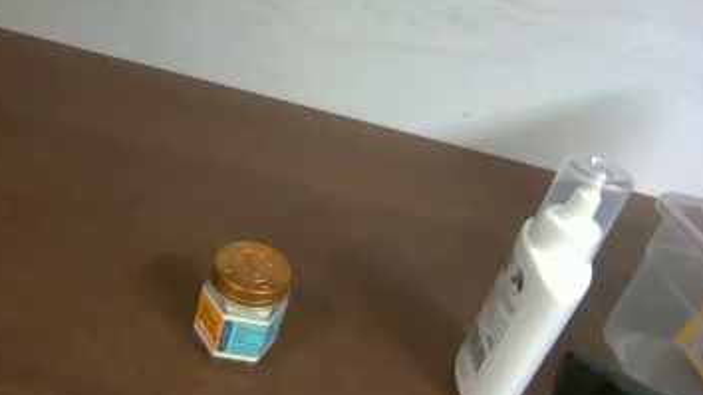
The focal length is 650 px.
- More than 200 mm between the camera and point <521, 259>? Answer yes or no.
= Yes
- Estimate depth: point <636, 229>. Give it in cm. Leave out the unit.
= 59.3
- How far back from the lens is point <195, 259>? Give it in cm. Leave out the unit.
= 38.4
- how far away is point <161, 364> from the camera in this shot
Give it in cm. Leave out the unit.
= 30.9
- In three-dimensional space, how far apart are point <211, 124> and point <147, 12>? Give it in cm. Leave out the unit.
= 14.1
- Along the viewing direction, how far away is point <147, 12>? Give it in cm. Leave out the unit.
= 58.1
